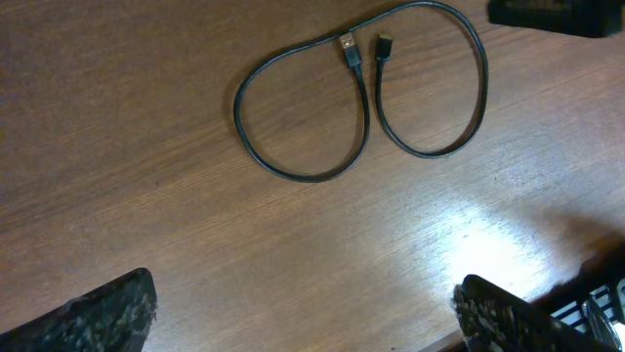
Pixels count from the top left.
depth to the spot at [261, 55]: 310 millimeters.
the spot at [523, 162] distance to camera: 378 millimeters.
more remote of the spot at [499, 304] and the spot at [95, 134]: The spot at [95, 134].
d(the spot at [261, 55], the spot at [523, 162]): 328 millimeters.
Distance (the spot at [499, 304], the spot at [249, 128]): 272 millimeters.
